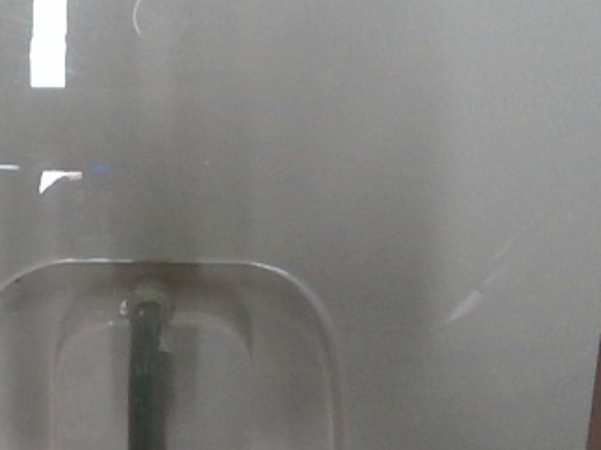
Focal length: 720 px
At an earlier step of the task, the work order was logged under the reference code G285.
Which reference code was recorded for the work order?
The work order was recorded under the reference code G285.
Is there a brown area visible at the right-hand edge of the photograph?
Yes, there is.
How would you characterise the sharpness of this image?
The image is rather soft and lacks fine detail.
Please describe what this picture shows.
The picture shows a glossy greyish panel with bright reflections and a rounded recess at the lower left, in front of which stands a dark greenish vertical bar.
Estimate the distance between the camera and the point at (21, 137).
roughly 163 mm
